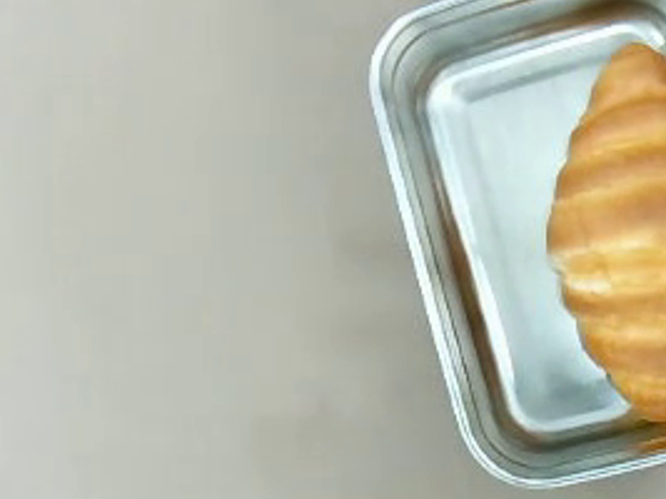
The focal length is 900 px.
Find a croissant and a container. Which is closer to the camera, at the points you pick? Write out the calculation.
Croissant: pixel (637, 235), depth ≈ 32.2 cm
Container: pixel (480, 78), depth ≈ 37.1 cm
Depths: 32.2 < 37.1
Closer: croissant
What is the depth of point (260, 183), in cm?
40.2
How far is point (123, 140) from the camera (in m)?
0.416
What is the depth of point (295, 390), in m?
0.406
